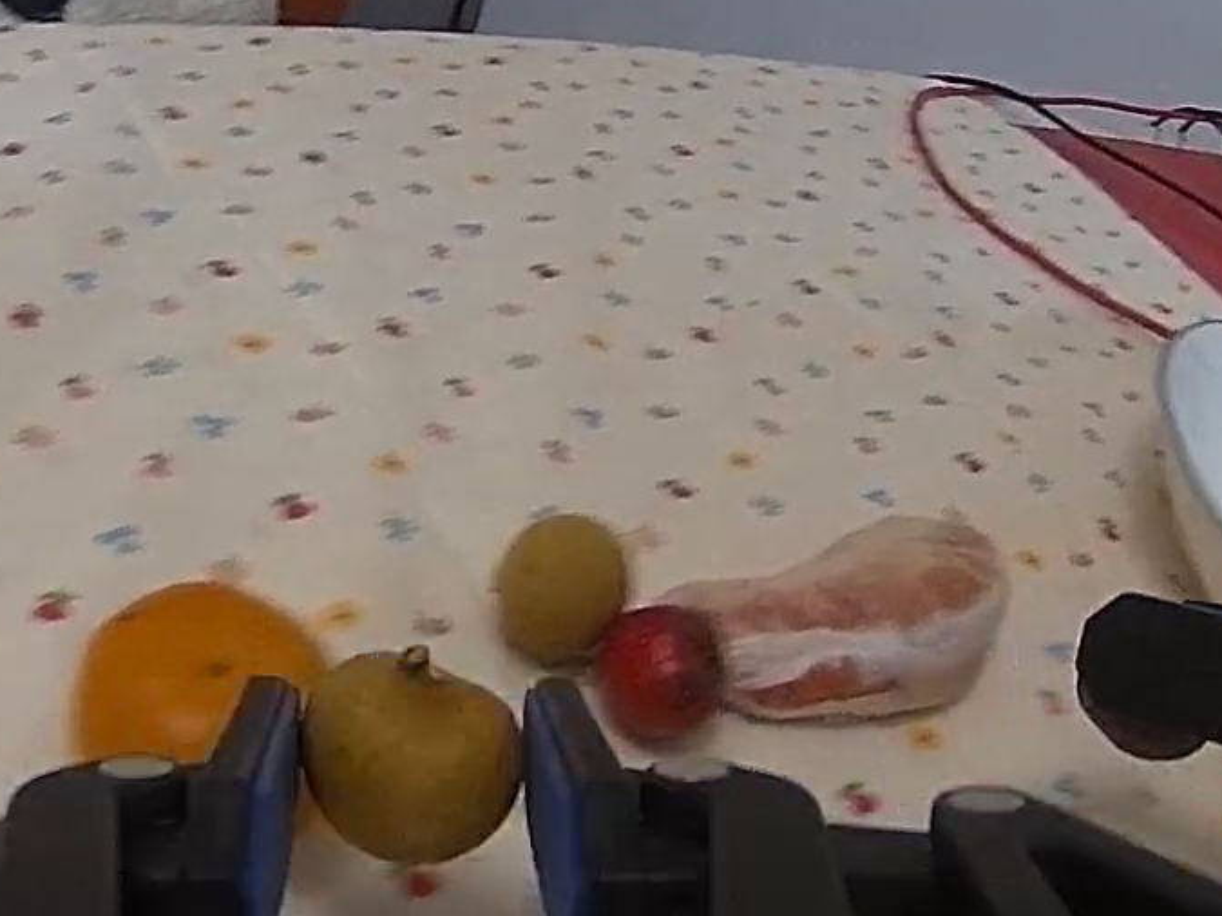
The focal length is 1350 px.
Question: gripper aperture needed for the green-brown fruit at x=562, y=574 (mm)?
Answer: Around 23 mm.

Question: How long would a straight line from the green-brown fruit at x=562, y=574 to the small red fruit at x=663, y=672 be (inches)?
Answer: Around 1.0 in.

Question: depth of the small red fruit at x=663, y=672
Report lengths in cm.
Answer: Around 22.5 cm.

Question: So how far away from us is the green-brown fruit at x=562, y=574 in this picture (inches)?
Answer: Around 9.4 in.

